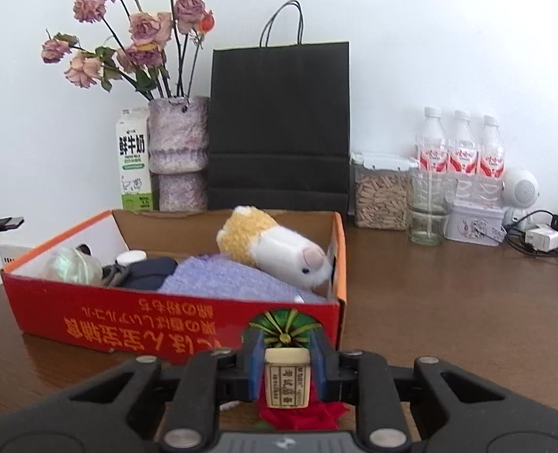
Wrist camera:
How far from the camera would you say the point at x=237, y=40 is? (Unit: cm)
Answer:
65.9
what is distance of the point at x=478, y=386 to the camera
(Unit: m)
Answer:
0.068
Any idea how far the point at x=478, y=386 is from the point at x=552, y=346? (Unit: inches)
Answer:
11.8
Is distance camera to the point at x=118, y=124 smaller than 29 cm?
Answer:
No
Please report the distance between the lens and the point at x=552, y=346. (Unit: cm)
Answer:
25.2
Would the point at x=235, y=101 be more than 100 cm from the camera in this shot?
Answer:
No
